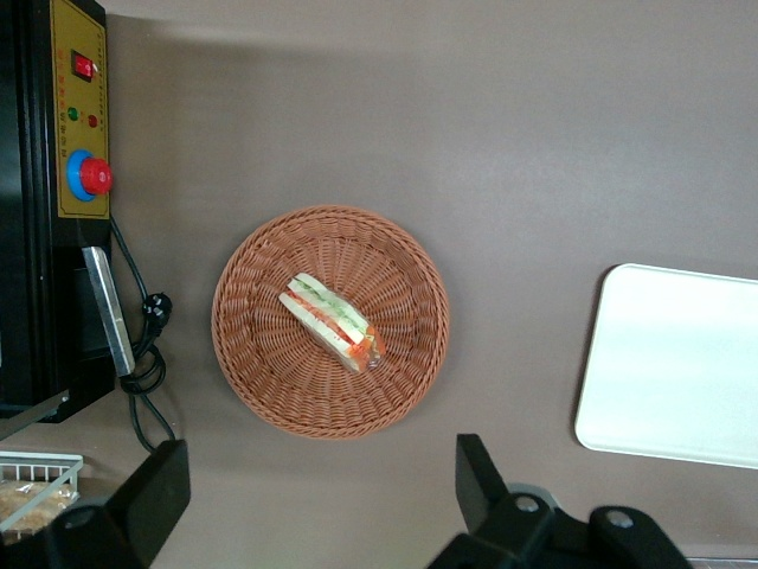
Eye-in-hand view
<question>how wide is the basket at pixel (357, 251), more than 10 centimetres? True or false?</question>
<answer>true</answer>
<question>How far does the camera sit from the basket at pixel (357, 251)? In centimeters, please. A rough figure will do. Spell it out.</question>
<answer>fifty-nine centimetres</answer>
